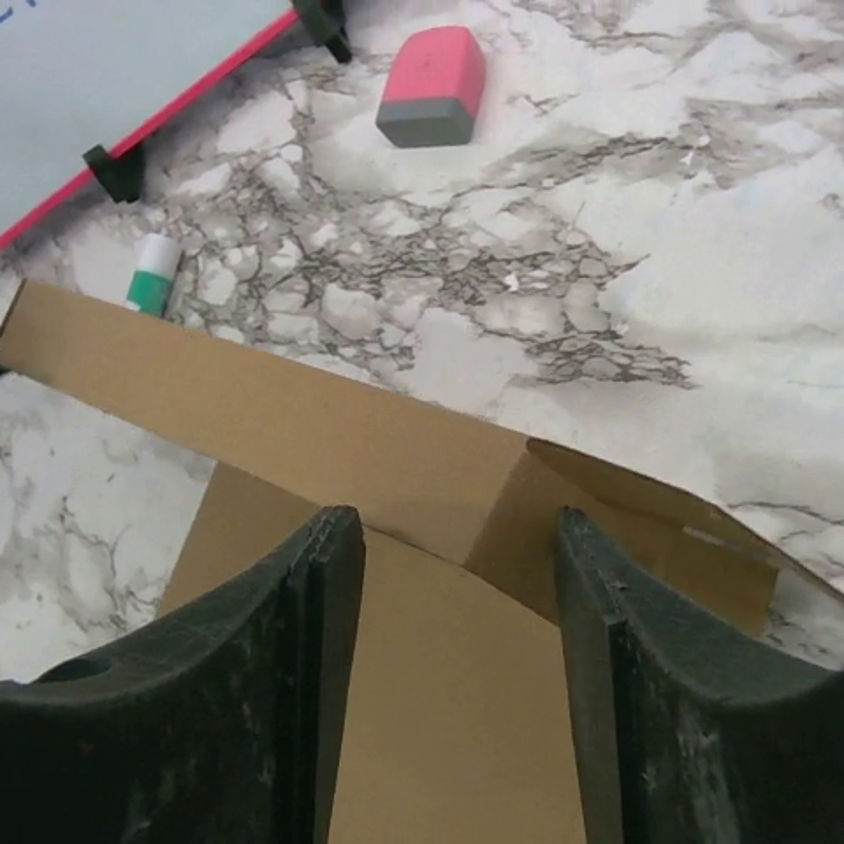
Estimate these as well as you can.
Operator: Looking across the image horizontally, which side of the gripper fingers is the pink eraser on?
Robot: left
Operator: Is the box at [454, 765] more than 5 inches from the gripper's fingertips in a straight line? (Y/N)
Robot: Y.
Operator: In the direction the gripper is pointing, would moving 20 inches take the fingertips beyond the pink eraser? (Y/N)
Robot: Y.
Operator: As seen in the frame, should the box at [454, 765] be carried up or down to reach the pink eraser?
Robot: up
